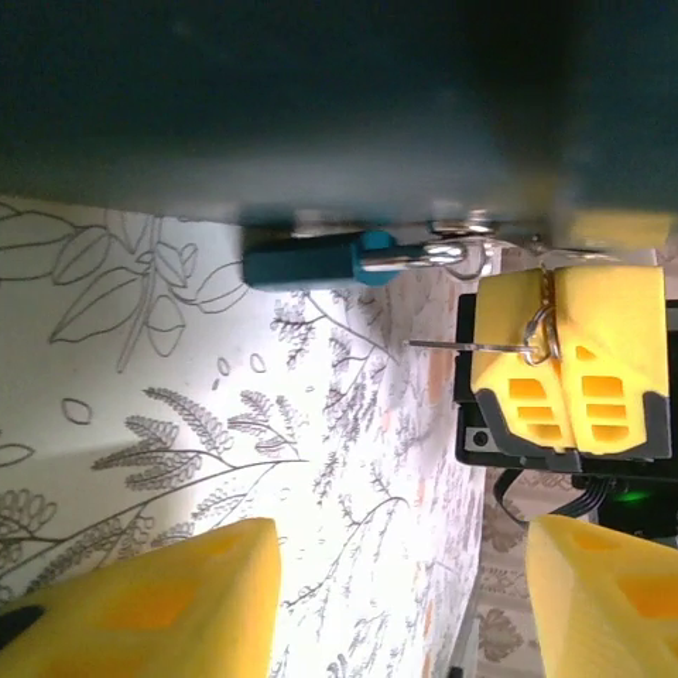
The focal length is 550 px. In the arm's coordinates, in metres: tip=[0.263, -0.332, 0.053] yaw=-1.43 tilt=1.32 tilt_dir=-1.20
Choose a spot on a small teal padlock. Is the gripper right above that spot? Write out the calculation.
Small teal padlock: pixel (300, 262)
Spot straight below the gripper: (205, 513)
Offset right in the image ~ 0.018 m
Offset up in the image ~ 0.046 m
Image right, in the arm's axes = (cos(yaw), sin(yaw)) = (cos(-1.43), sin(-1.43)) = (0.140, -0.990)
Image up, in the arm's axes = (-sin(yaw), cos(yaw)) = (0.990, 0.140)
Move = offset right * image right + offset up * image up = 0.018 * (0.140, -0.990) + 0.046 * (0.990, 0.140) = (0.048, -0.011) m
New position = tip + move = (0.263, -0.332) + (0.048, -0.011) = (0.311, -0.343) m
Distance to move = sqrt(0.048**2 + (-0.011)**2) = 0.049 m
Lined up (within 0.02 m)? 0.049 >= 0.02, so no
